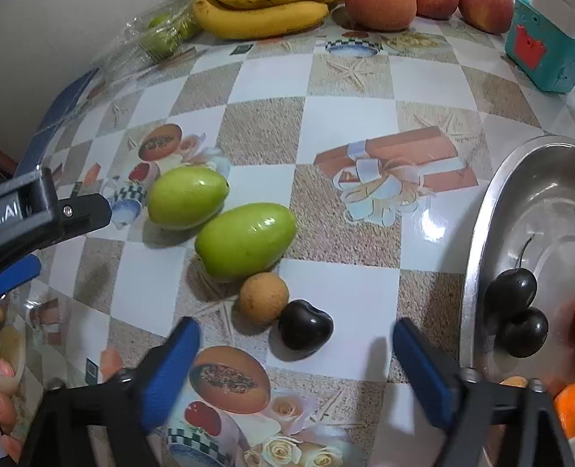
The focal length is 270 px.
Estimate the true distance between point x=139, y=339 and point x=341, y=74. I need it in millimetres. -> Just about 252 millimetres.
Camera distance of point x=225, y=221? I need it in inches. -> Roughly 5.2 inches.
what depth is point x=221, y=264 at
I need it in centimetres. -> Roughly 12.8 centimetres.
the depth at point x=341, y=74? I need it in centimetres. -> The depth is 18.6 centimetres.
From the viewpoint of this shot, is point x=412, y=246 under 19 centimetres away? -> Yes.
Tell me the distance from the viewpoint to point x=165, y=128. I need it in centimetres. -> Estimated at 21.8 centimetres.
